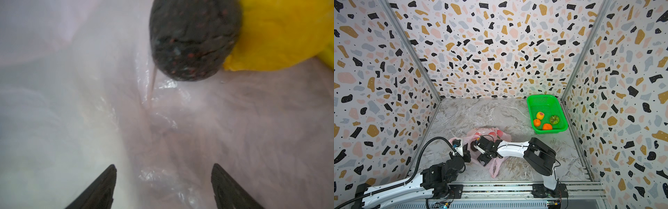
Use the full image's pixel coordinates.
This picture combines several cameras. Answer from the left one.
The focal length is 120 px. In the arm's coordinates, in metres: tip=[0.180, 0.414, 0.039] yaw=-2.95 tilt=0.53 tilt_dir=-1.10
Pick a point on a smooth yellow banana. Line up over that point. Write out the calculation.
Smooth yellow banana: pixel (280, 33)
Going straight down, the gripper lands at: (166, 159)
Offset right in the image ≈ 0.067 m
Offset up in the image ≈ 0.084 m
Image right, in the arm's axes = (cos(yaw), sin(yaw)) = (cos(-2.95), sin(-2.95)) = (-0.982, -0.190)
Image up, in the arm's axes = (-sin(yaw), cos(yaw)) = (0.190, -0.982)
Move = offset right × image right + offset up × image up = 0.067 × (-0.982, -0.190) + 0.084 × (0.190, -0.982) = (-0.050, -0.095) m
Target = tip + move = (0.180, 0.414) + (-0.050, -0.095) = (0.130, 0.319) m
Distance to move = √((-0.050)² + (-0.095)²) = 0.107 m
Already lined up (within 0.02 m)? 0.107 ≥ 0.02, so no
